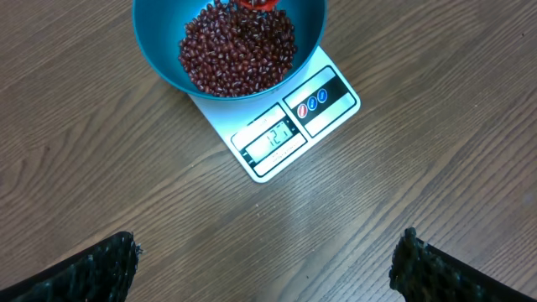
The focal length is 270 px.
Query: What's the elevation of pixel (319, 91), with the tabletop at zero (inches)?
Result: 0.8in
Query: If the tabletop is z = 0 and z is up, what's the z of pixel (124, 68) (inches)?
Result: 0.0in
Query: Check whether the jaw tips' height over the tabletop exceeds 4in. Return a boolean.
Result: true
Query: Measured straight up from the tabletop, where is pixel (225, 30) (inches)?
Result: 1.9in
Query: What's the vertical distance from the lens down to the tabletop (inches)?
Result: 12.4in
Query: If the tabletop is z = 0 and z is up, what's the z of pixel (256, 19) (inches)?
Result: 1.8in
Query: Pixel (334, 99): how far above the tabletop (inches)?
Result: 0.7in
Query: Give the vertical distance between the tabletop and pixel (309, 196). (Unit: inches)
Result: 0.0in
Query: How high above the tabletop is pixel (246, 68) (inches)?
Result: 2.2in
